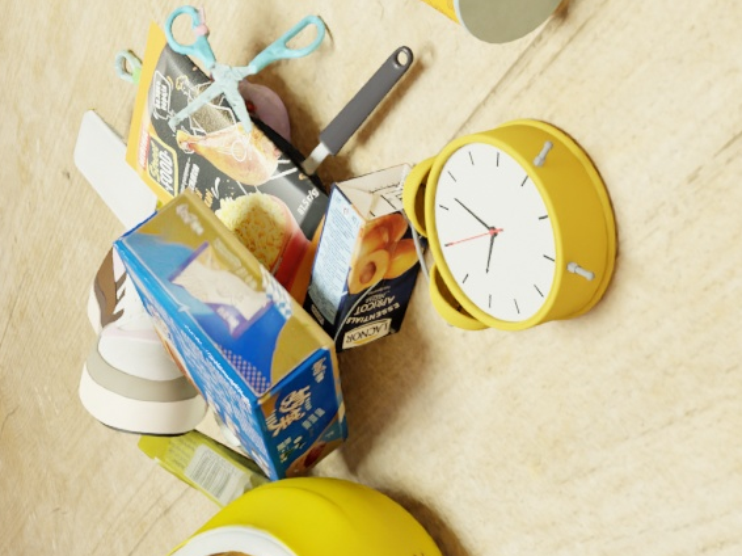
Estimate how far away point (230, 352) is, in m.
0.822
